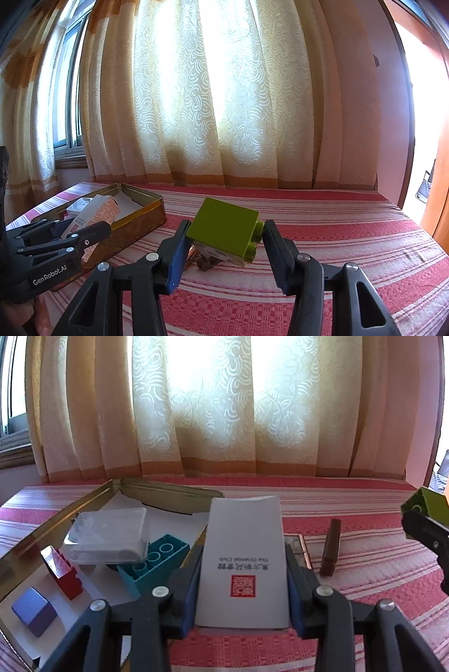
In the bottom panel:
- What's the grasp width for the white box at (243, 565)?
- 4.0 centimetres
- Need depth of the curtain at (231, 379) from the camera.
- 36.7 centimetres
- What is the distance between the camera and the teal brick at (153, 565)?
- 16.4 centimetres
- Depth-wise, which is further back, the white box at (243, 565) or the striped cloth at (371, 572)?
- The striped cloth
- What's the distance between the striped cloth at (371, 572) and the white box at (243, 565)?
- 21.5 centimetres
